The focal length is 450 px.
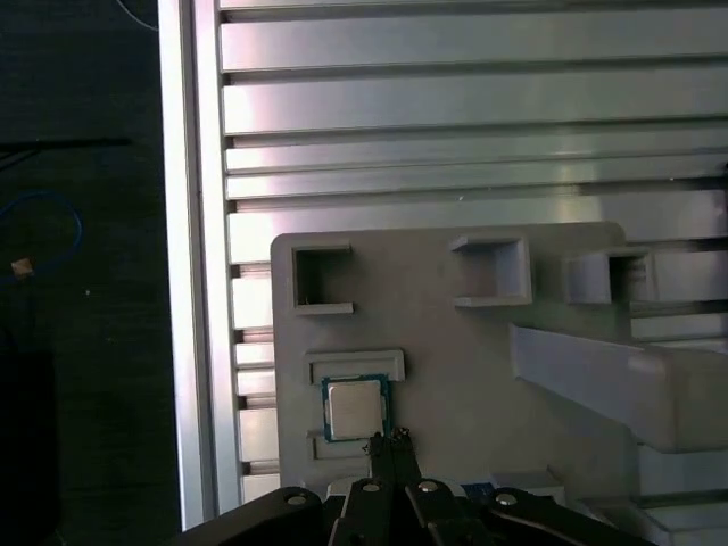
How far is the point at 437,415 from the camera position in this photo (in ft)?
0.88

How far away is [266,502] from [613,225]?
0.866 ft

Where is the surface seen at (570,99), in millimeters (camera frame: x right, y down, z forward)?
(132, -115, 285)

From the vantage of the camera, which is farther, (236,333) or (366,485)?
(236,333)

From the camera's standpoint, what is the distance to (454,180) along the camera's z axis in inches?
11.09

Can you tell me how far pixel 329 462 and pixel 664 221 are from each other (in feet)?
0.84

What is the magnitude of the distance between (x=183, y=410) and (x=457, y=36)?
28.9cm

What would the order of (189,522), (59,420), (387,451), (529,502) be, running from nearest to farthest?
1. (529,502)
2. (387,451)
3. (189,522)
4. (59,420)

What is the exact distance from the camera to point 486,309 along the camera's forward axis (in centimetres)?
27.2

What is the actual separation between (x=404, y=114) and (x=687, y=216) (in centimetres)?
19.3

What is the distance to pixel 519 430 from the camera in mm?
271

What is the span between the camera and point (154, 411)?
1106 millimetres

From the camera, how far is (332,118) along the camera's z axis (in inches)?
11.01

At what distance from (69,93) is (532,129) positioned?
1.26 metres

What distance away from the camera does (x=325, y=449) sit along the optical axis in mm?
257

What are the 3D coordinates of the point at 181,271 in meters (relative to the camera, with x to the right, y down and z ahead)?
(-0.112, -0.004, 0.274)

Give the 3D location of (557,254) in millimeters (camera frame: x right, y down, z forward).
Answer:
(119, -15, 276)

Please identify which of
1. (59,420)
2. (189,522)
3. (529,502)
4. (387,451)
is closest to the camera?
(529,502)

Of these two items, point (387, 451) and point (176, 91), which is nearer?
point (387, 451)

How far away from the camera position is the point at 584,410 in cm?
27.4

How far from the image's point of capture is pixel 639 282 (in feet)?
0.80

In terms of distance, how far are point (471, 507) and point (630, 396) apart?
76 millimetres

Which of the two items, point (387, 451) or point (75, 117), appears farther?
point (75, 117)
